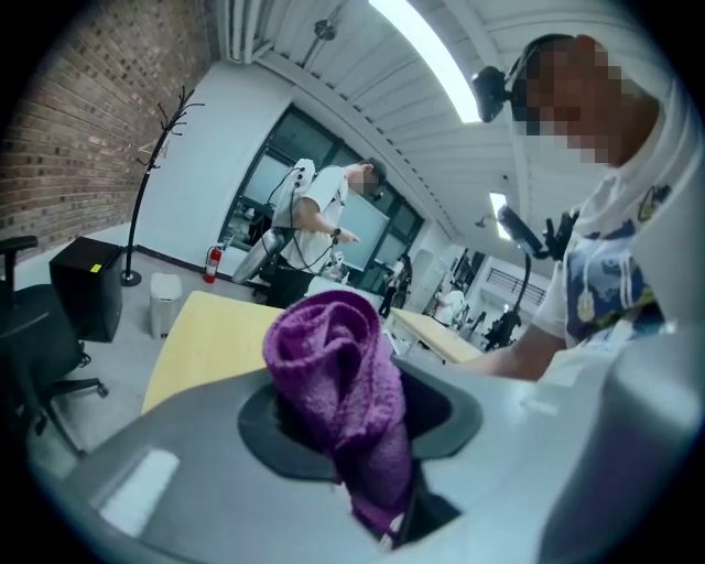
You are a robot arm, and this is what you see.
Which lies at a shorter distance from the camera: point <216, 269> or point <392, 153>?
Point <216, 269>.
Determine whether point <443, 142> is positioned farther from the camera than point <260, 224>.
No.
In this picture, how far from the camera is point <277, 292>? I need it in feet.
Roughly 3.0 ft.
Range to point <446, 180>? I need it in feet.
Roughly 7.6 ft.
